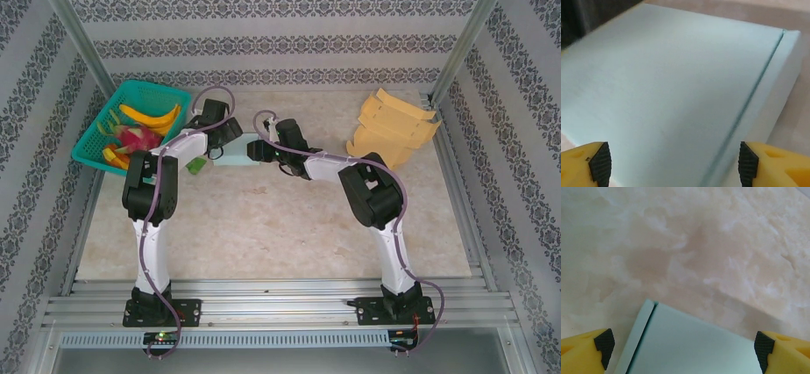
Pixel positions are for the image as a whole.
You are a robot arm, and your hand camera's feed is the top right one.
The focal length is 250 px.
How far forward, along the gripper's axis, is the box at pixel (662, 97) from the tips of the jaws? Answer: 1.7 in
